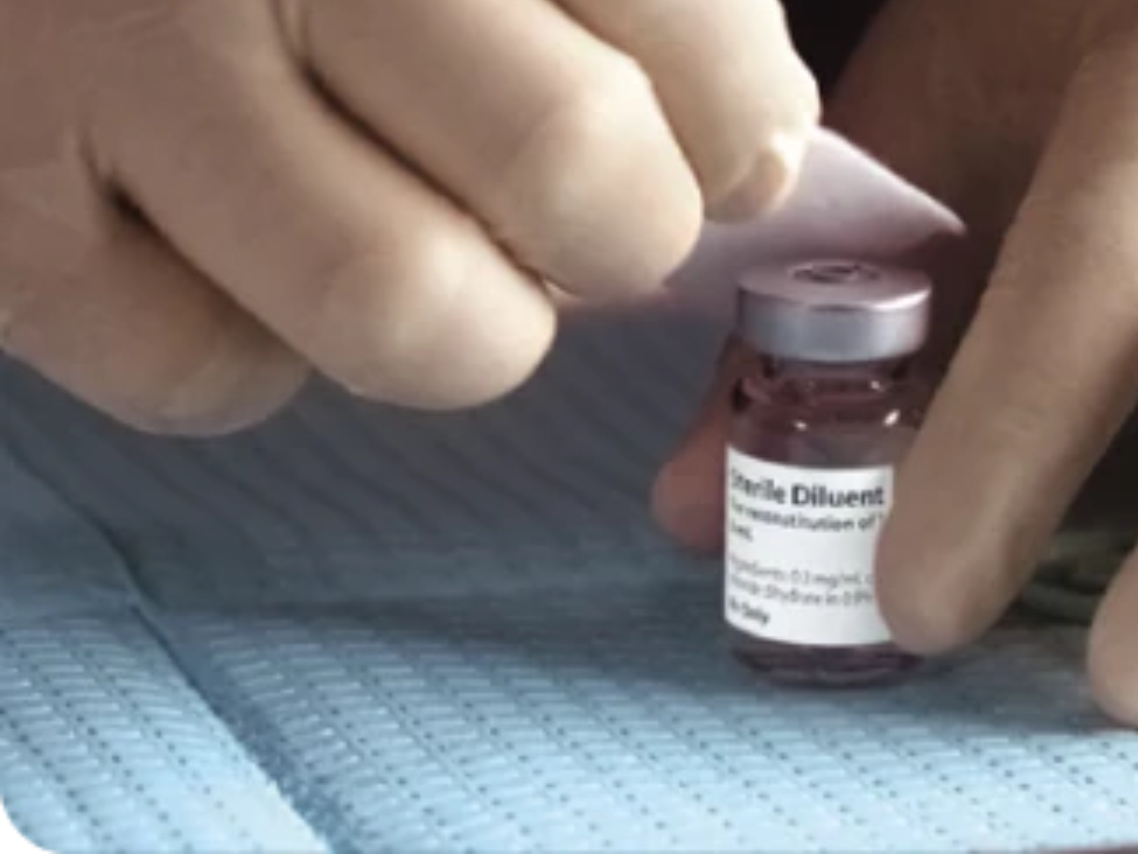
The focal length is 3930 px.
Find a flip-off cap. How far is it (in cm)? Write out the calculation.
Position in the image: (835, 309)
Opposite edges: (737, 309), (929, 313)
Span in pixels = √((929 - 737)² + (313 - 309)²) = 192 px
Real span ≈ 2.0 cm
Depth = focal length × real span / span in pixels = 3930 × 2.0 / 192 = 40.9 cm
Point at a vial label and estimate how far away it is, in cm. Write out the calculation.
Position in the image: (803, 551)
Opposite edges: (786, 467), (824, 645)
Span in pixels = √((824 - 786)² + (645 - 467)²) = 182 px
Real span ≈ 1.9 cm
Depth = focal length × real span / span in pixels = 3930 × 1.9 / 182 = 41.0 cm
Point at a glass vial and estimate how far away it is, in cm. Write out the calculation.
Position in the image: (817, 467)
Opposite edges: (800, 684), (838, 260)
Span in pixels = √((838 - 800)² + (684 - 260)²) = 426 px
Real span ≈ 4.4 cm
Depth = focal length × real span / span in pixels = 3930 × 4.4 / 426 = 40.6 cm
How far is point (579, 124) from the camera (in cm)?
35.3
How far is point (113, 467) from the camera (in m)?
0.462
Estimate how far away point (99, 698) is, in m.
0.396
